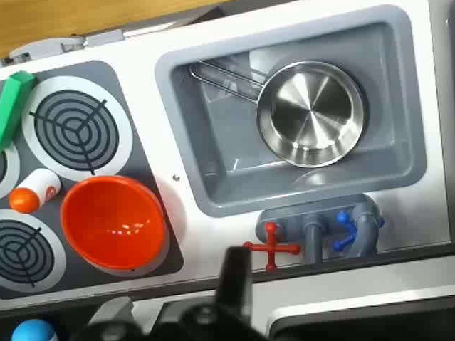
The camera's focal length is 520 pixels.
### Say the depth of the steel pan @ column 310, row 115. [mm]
It's 585 millimetres away.

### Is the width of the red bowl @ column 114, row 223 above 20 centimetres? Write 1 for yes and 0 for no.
0

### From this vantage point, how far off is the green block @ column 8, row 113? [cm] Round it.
Maybe 52 centimetres.

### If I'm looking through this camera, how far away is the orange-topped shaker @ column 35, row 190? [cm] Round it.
I'd estimate 54 centimetres.

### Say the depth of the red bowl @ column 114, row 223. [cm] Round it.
Approximately 58 centimetres.

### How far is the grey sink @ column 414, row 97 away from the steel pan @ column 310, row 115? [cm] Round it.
12 centimetres or so.

